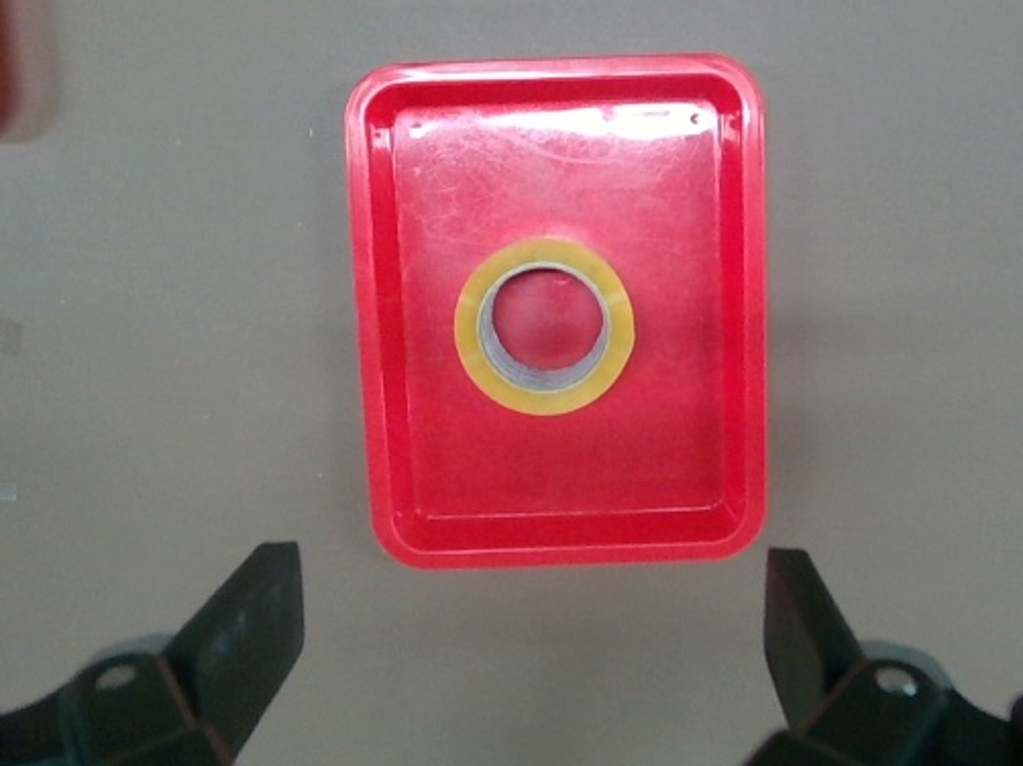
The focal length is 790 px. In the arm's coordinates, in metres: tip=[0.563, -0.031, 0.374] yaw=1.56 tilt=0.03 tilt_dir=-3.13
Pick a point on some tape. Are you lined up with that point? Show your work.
Tape: pixel (532, 390)
Where the gripper would land: (573, 322)
Error right in the image ≈ -0.026 m
Error up in the image ≈ -0.036 m
Image right, in the arm's axes = (cos(yaw), sin(yaw)) = (cos(1.56), sin(1.56)) = (0.011, 1.000)
Image up, in the arm's axes = (-sin(yaw), cos(yaw)) = (-1.000, 0.011)
Move = error right · image right + error up · image up = -0.026 · (0.011, 1.000) + (-0.036) · (-1.000, 0.011) = (0.036, -0.026) m
New position = tip + move = (0.563, -0.031) + (0.036, -0.026) = (0.599, -0.057) m
Length of the move = √(0.036² + (-0.026)²) = 0.044 m
Lined up (within 0.02 m)? 0.044 ≥ 0.02, so no
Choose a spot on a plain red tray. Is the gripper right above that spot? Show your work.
Plain red tray: pixel (618, 155)
Where the gripper would land: (573, 322)
Error right in the image ≈ 0.032 m
Error up in the image ≈ 0.112 m
Image right, in the arm's axes = (cos(yaw), sin(yaw)) = (cos(1.56), sin(1.56)) = (0.011, 1.000)
Image up, in the arm's axes = (-sin(yaw), cos(yaw)) = (-1.000, 0.011)
Move = error right · image right + error up · image up = 0.032 · (0.011, 1.000) + 0.112 · (-1.000, 0.011) = (-0.112, 0.033) m
New position = tip + move = (0.563, -0.031) + (-0.112, 0.033) = (0.451, 0.002) m
Length of the move = √((-0.112)² + 0.033²) = 0.117 m
Lined up (within 0.02 m)? 0.117 ≥ 0.02, so no
